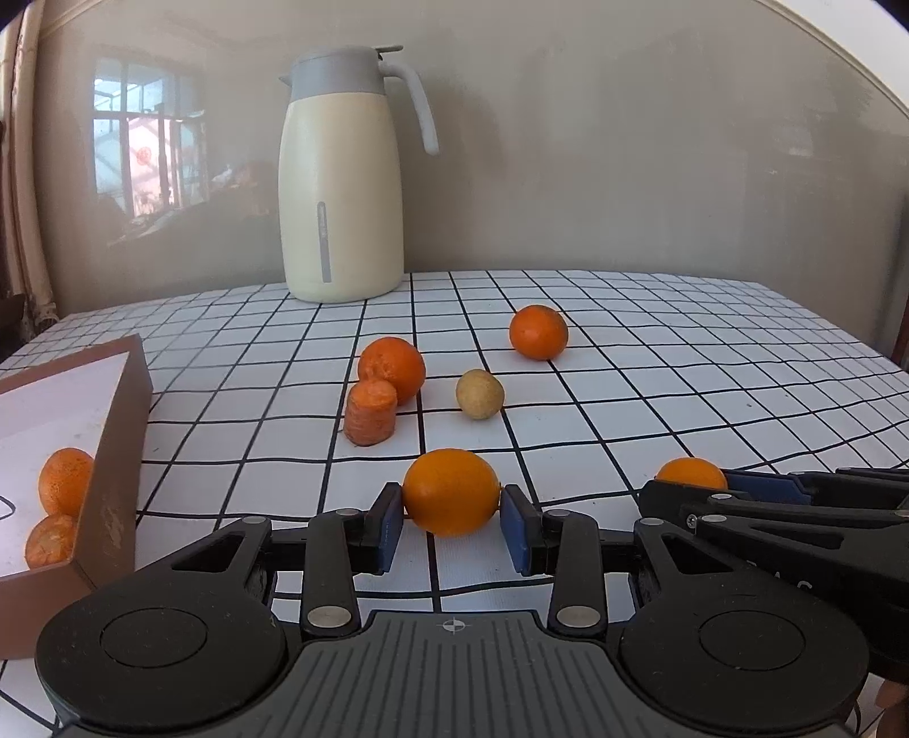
For the shallow brown box at (121,465) to get to the cream thermal jug, it must be dragged across the image to the right.
the carrot stub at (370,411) is the destination; in depth from the camera, the small orange at (449,487) goes farther
If the robot picked up the shallow brown box at (121,465), it would carry it to the small orange at (449,487) by moving it to the right in the frame.
Moving the carrot stub over to the shallow brown box at (121,465) requires a horizontal shift in the frame to the left.
the cream thermal jug is the destination; in depth from the camera, the mandarin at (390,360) goes farther
As the camera sees it, getting the mandarin at (390,360) to the shallow brown box at (121,465) takes a move of 0.121m to the left, 0.051m down and 0.077m back.
Looking at the image, the mandarin is positioned relative to the small orange at (449,487) in this vertical direction: up.
Vertical direction of the small orange at (449,487) from the cream thermal jug in the frame: down
